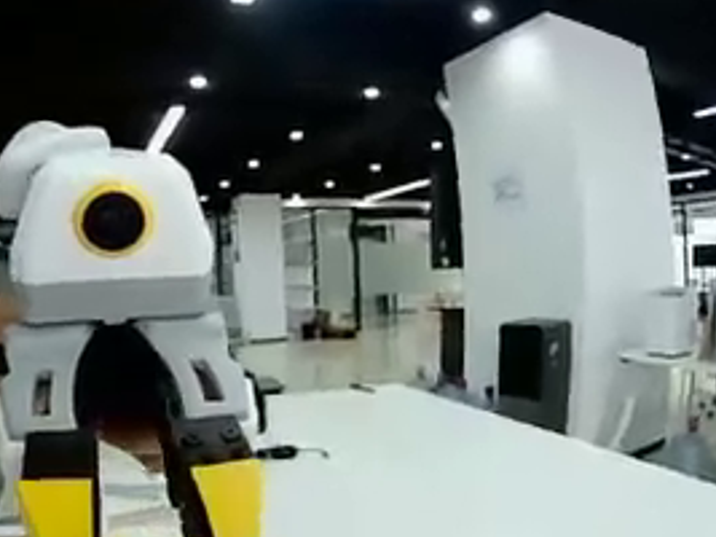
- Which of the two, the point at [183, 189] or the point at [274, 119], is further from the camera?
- the point at [274, 119]
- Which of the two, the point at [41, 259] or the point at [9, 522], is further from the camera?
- the point at [9, 522]
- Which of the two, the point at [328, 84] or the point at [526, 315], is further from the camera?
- the point at [328, 84]
